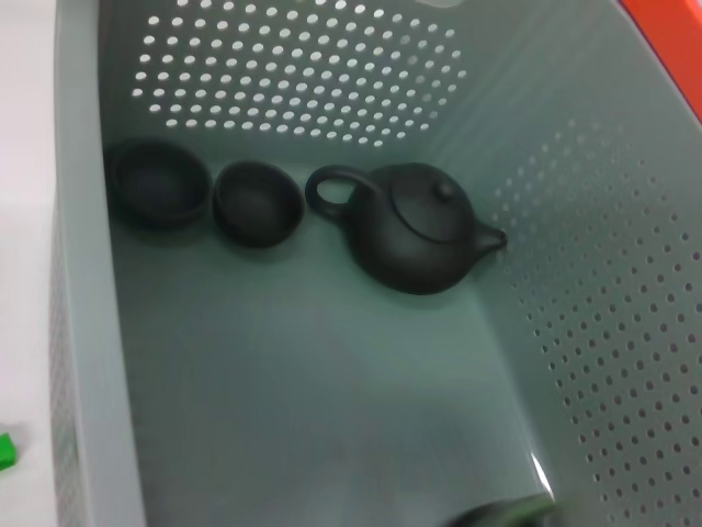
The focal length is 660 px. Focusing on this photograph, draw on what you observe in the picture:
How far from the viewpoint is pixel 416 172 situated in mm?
374

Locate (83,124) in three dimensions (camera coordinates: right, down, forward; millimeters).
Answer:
(-65, -34, 160)

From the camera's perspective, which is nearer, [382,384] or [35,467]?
[35,467]

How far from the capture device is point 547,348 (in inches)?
14.34

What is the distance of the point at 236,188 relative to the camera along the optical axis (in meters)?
0.356

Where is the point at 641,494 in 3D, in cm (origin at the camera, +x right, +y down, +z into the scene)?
(13.4, 10.8, 31.8)

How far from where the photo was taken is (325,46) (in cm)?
32.2

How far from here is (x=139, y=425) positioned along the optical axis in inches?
11.25

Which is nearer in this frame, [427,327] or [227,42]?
[227,42]

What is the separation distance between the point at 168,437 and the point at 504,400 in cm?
18.7

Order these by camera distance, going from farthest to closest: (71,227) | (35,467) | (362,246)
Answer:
1. (362,246)
2. (35,467)
3. (71,227)

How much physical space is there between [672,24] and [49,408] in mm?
311

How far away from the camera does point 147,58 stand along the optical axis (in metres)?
0.300

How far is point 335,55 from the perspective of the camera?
329 mm

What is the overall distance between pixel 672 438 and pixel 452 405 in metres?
0.108

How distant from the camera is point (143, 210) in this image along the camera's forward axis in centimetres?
31.8

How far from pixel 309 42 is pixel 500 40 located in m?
0.099

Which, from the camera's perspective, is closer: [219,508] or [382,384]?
[219,508]

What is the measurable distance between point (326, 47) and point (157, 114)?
8.9cm

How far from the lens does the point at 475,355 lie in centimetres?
38.7

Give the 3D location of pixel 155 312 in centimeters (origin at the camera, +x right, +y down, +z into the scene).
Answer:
(-9.6, 2.2, 31.5)

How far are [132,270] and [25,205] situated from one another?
0.057 metres

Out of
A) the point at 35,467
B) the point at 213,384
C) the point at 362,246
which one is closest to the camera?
the point at 35,467
